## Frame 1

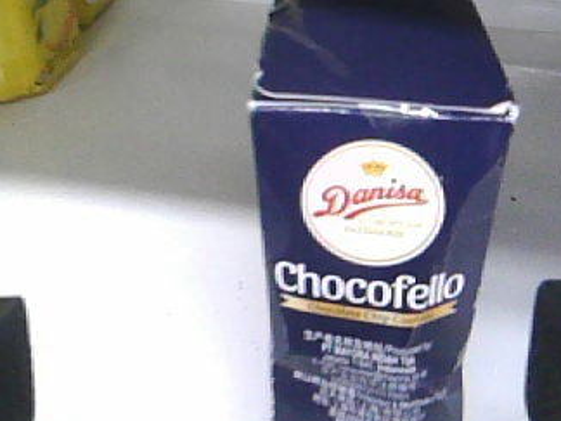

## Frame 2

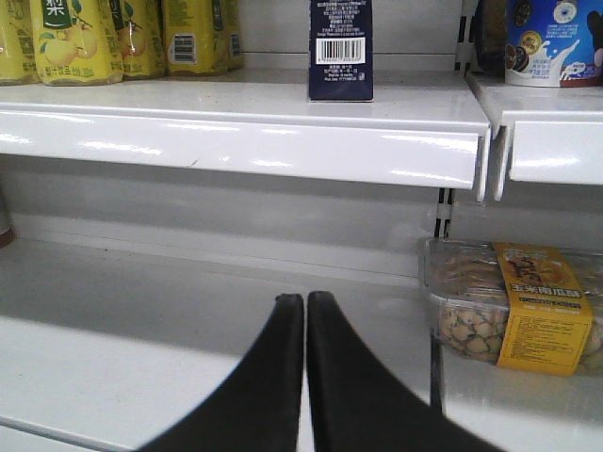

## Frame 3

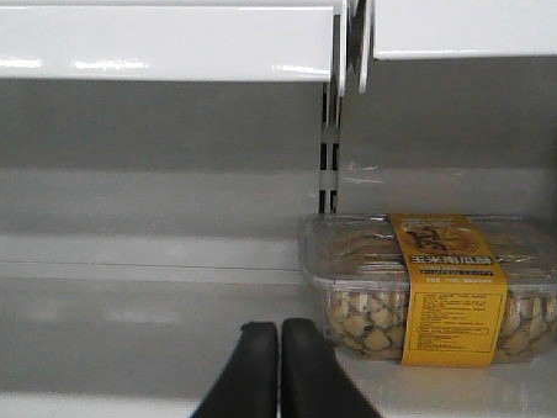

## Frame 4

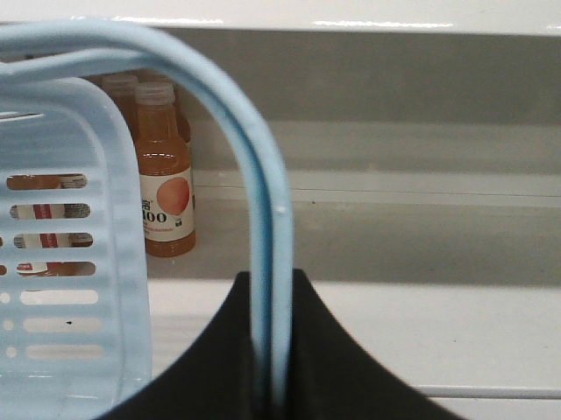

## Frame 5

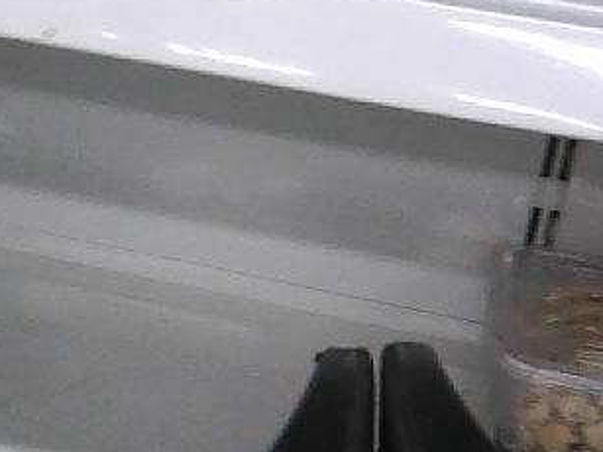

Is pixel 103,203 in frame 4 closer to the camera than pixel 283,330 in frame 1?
No
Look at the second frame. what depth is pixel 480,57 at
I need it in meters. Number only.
0.457
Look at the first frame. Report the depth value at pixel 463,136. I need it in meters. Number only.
0.131
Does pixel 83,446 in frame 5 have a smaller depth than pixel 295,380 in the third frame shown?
No
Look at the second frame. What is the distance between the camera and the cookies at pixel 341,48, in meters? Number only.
0.289
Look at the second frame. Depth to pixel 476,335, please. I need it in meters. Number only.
0.490
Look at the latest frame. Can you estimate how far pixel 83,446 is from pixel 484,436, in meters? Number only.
0.473
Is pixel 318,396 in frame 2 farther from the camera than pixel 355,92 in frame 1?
No
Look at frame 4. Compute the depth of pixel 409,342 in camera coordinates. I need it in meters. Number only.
0.391
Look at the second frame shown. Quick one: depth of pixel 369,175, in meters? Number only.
0.244
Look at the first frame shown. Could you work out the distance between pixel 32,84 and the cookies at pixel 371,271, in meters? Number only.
0.252
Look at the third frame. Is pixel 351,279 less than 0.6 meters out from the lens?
Yes
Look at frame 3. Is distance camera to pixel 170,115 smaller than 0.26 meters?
No
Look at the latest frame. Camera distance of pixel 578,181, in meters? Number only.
0.604
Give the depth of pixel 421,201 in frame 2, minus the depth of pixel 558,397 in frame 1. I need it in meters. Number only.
0.500
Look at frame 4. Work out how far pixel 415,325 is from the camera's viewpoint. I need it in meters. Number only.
0.411
